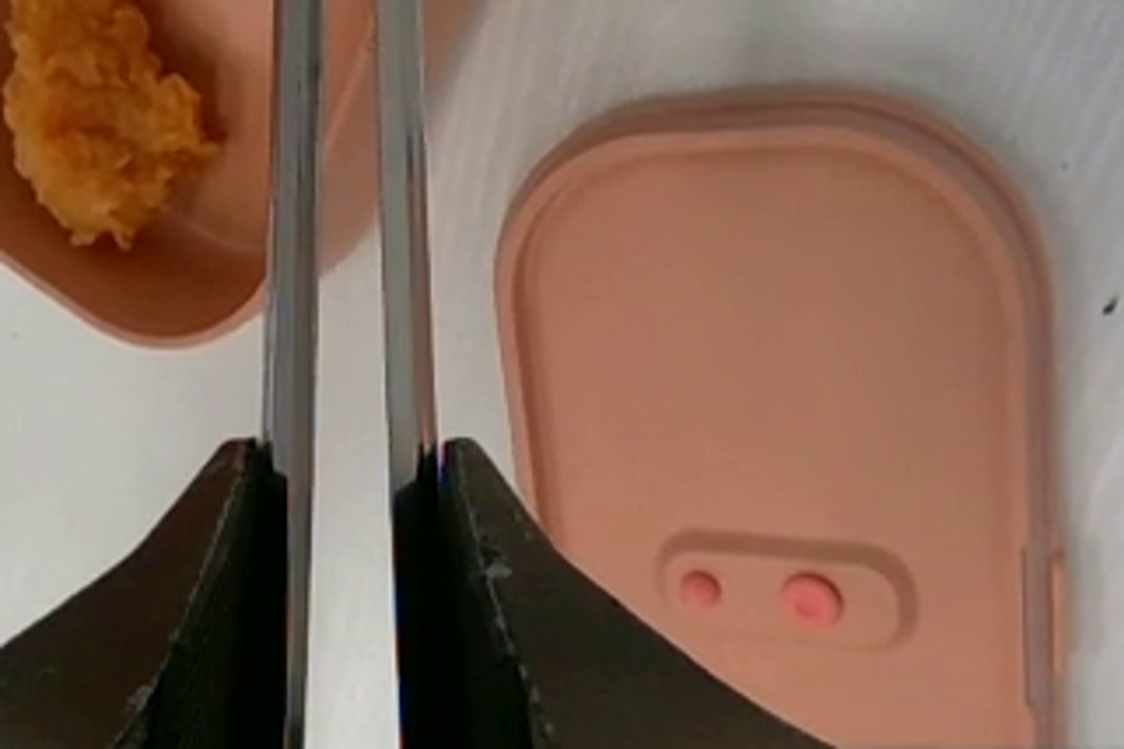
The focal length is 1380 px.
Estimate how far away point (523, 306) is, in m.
0.274
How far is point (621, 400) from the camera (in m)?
0.268
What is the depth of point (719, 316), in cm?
25.4
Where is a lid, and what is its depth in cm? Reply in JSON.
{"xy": [779, 348], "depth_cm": 25.0}
